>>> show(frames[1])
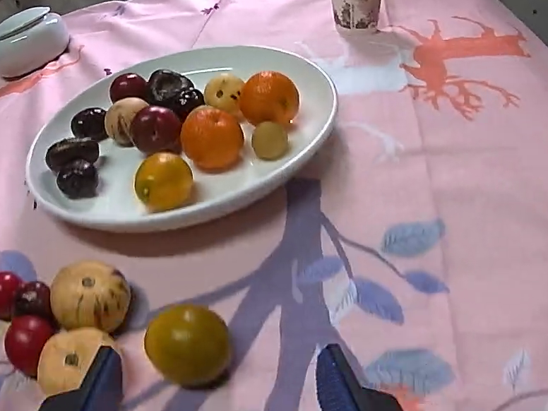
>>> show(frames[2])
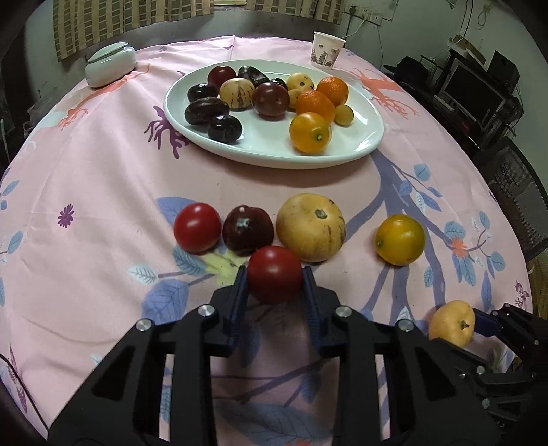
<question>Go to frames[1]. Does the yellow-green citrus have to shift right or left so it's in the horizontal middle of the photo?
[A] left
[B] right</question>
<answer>B</answer>
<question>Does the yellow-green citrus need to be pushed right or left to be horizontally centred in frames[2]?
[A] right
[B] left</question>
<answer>B</answer>
